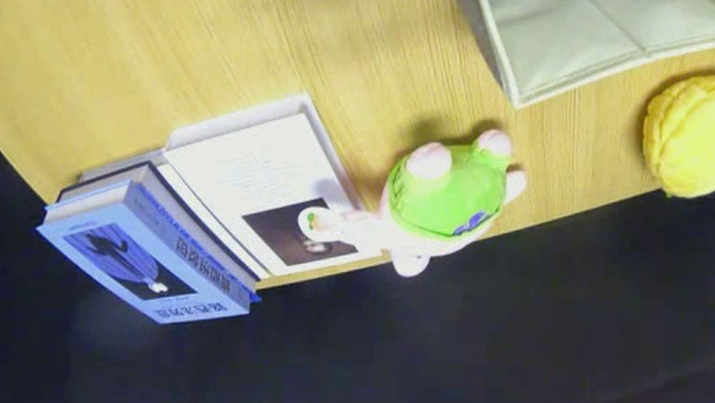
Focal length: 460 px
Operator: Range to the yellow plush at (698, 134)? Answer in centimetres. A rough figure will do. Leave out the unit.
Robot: 40
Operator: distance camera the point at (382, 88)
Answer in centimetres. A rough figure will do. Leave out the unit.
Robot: 44
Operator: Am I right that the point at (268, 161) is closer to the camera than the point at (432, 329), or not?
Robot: Yes
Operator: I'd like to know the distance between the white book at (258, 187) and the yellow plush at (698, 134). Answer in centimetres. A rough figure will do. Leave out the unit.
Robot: 50
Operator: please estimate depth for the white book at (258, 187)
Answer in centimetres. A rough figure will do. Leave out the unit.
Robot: 50
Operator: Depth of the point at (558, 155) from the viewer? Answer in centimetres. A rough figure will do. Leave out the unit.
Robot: 54
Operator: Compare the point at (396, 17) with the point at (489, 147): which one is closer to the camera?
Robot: point at (396, 17)
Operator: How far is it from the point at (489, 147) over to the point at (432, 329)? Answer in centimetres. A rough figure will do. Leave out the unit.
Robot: 39
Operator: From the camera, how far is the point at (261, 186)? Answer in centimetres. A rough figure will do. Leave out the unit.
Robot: 50
